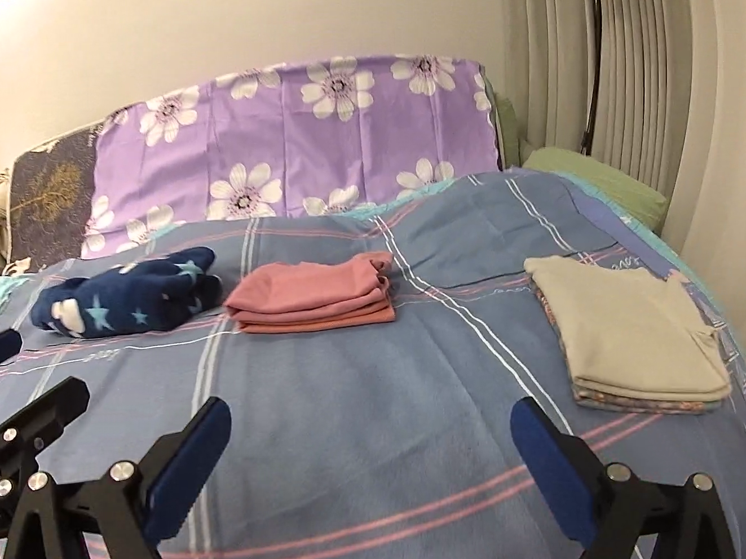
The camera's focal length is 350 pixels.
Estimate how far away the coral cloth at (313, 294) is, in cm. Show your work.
Real span ~ 20.3 cm
Endpoints: (225, 304), (388, 286)
Span in the image = sqrt((388 - 225)**2 + (304 - 286)**2) = 164 px
Depth = focal length * real span / span in the image = 350 * 20.3 / 164 = 43.3 cm
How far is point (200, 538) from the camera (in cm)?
20.4
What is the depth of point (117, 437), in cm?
27.6
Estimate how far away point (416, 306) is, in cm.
44.8
